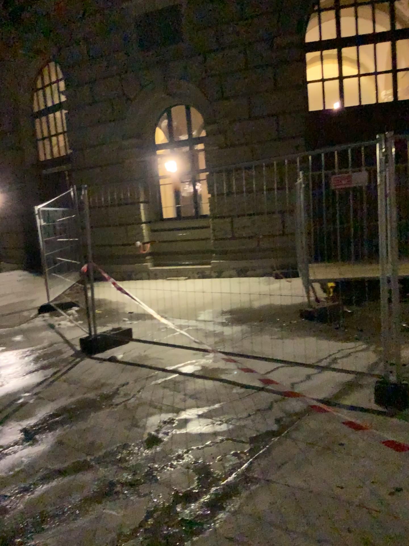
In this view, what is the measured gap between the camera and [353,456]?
264 centimetres

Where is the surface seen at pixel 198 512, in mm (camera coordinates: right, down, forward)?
(-28, 1232, 2287)

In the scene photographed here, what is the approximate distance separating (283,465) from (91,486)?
110 centimetres

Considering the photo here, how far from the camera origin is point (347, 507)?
7.31 feet

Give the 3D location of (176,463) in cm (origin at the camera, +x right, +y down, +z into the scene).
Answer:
(-16, 118, 274)

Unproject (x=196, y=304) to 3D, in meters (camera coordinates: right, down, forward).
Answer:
(-0.08, 0.38, 4.53)

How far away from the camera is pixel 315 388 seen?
11.9 ft

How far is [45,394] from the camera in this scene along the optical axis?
4.03 meters

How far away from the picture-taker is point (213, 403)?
359 cm

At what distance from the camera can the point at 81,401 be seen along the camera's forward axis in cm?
383

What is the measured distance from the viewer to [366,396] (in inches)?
129

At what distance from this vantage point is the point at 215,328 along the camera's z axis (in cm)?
442

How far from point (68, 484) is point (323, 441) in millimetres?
1557

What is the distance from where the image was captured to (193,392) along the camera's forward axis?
383cm

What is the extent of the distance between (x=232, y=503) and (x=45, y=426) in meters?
1.70

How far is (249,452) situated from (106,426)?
1.11 metres
